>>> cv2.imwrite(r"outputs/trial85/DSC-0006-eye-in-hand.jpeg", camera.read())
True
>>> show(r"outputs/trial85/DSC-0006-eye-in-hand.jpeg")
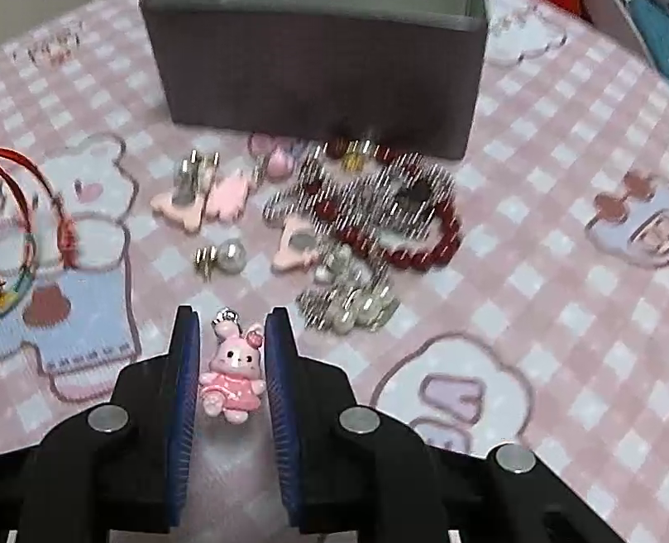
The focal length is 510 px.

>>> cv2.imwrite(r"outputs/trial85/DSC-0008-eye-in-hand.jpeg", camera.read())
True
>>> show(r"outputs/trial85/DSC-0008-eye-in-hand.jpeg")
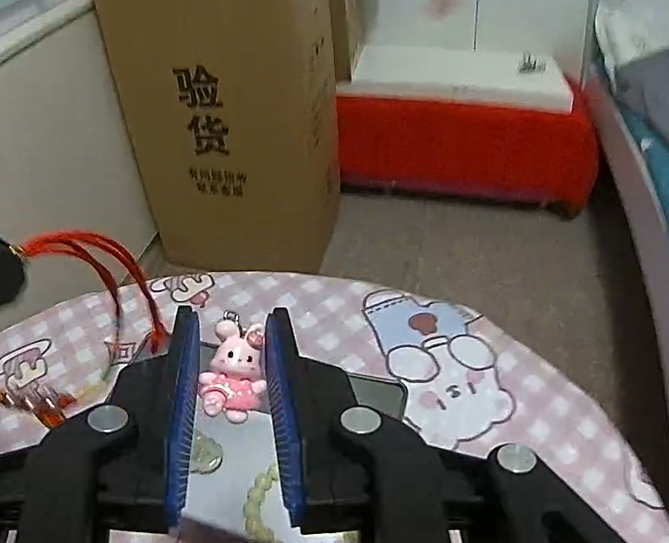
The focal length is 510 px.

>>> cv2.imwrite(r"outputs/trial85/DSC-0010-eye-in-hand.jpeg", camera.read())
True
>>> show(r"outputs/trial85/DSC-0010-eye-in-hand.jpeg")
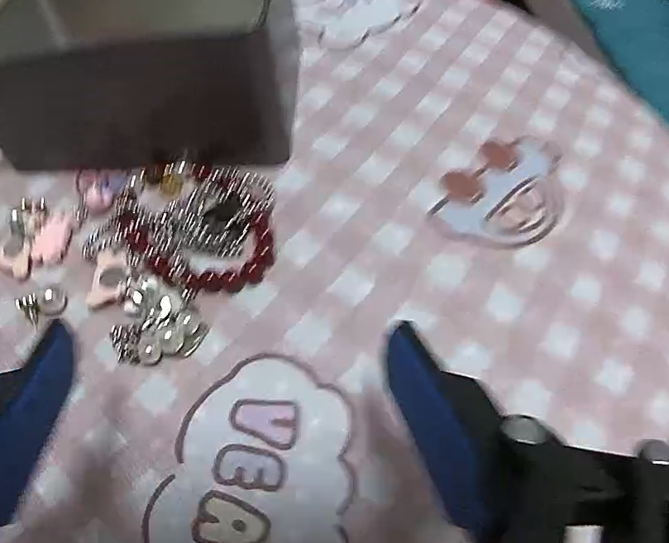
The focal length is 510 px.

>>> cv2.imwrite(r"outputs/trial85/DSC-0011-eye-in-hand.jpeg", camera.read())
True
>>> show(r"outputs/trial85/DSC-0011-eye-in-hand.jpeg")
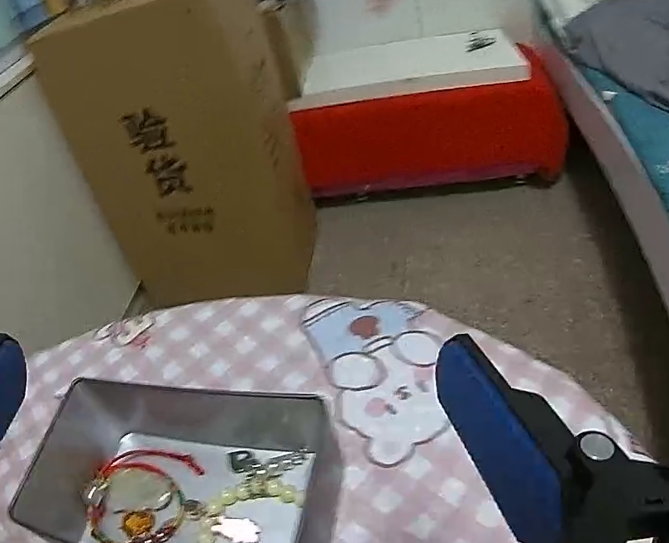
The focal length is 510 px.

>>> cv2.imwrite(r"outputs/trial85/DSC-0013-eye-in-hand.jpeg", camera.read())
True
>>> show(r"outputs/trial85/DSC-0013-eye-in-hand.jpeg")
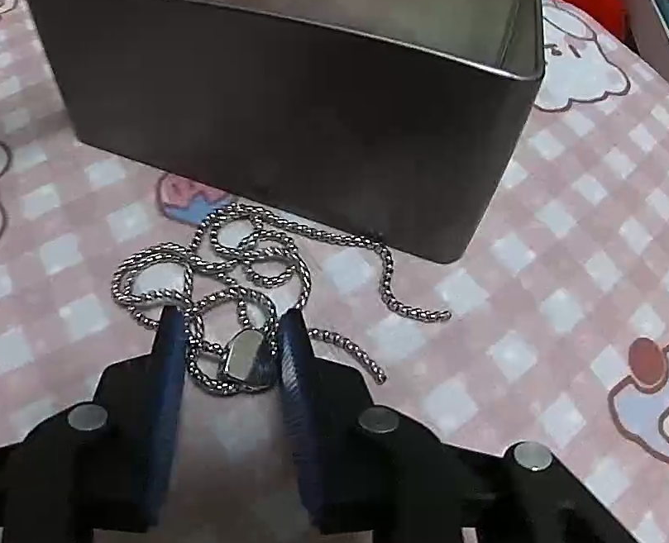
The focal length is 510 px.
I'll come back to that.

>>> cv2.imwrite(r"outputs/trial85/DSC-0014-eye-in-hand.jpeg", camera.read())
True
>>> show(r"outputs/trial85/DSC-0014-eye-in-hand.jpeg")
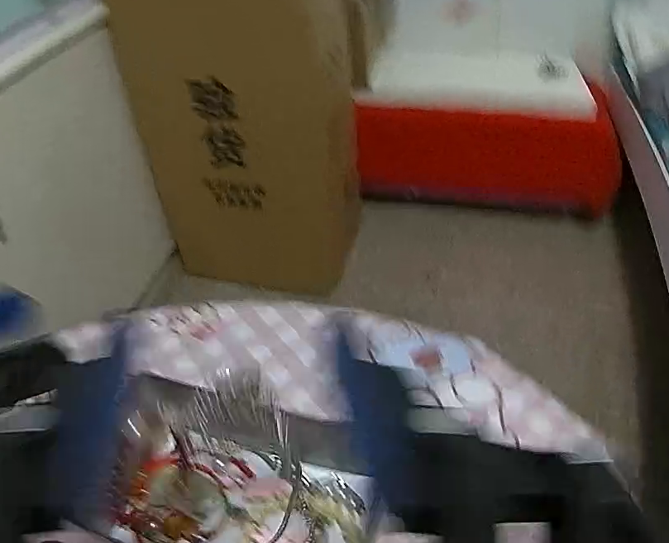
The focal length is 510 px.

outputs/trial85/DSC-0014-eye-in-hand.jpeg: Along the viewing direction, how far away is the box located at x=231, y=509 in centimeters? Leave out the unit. 26.8
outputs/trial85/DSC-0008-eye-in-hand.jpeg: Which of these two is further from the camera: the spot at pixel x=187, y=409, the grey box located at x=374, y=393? grey box located at x=374, y=393
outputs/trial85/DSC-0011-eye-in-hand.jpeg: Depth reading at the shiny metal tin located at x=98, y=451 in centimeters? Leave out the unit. 26.9
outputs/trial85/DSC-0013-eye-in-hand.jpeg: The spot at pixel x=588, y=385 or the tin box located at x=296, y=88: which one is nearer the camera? tin box located at x=296, y=88
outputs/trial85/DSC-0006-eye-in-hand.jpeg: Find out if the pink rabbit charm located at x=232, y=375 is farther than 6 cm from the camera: Yes
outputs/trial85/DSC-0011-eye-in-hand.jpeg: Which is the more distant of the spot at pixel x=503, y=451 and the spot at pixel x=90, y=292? spot at pixel x=90, y=292
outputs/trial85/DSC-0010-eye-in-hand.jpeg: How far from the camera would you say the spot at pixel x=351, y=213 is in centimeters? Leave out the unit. 19.4
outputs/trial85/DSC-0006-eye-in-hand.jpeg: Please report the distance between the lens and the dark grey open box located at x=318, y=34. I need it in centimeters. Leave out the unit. 17.8
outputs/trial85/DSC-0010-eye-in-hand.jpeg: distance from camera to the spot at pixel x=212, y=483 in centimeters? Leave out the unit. 14.2
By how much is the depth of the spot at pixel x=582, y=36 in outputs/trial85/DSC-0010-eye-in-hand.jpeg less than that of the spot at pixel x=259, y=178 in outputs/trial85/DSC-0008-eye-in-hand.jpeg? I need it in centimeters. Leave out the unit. 33.1
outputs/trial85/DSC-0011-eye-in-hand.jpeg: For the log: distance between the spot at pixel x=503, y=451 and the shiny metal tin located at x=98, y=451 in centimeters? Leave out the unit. 25.8
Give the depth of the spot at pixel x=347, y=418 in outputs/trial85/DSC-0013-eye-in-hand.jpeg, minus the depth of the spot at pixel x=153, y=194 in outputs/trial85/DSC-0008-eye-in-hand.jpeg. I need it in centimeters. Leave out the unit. -115.5
